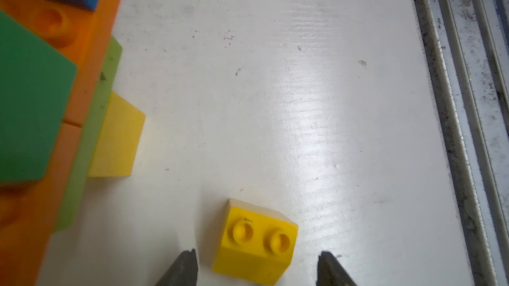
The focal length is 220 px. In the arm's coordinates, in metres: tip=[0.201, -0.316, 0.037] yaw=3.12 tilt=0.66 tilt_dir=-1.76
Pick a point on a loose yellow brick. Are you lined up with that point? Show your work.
Loose yellow brick: at (254, 242)
Going straight down, the gripper lands at: (257, 262)
Offset right in the image ≈ -0.001 m
Offset up in the image ≈ 0.009 m
Image right, in the arm's axes = (cos(yaw), sin(yaw)) = (cos(3.12), sin(3.12)) = (-1.000, 0.022)
Image up, in the arm's axes = (-sin(yaw), cos(yaw)) = (-0.022, -1.000)
Move = offset right × image right + offset up × image up = -0.001 × (-1.000, 0.022) + 0.009 × (-0.022, -1.000) = (0.001, -0.009) m
New position = tip + move = (0.201, -0.316) + (0.001, -0.009) = (0.202, -0.325) m
Distance to move = √(0.001² + (-0.009)²) = 0.009 m
Lined up (within 0.02 m)? 0.009 < 0.02, so yes
